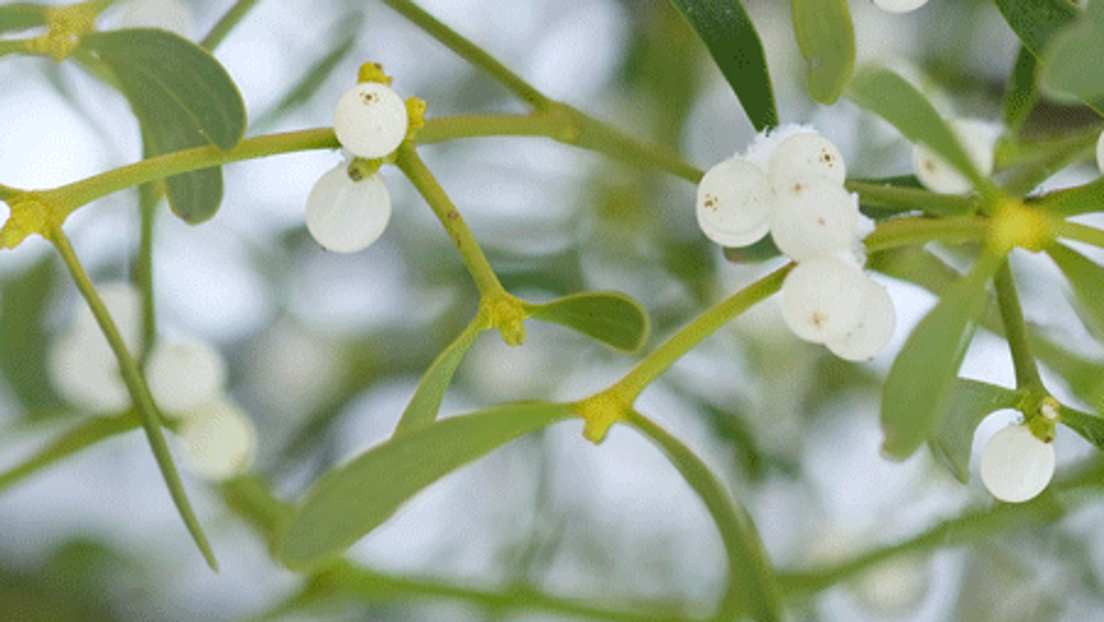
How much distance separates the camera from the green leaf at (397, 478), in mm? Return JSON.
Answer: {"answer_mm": 170}
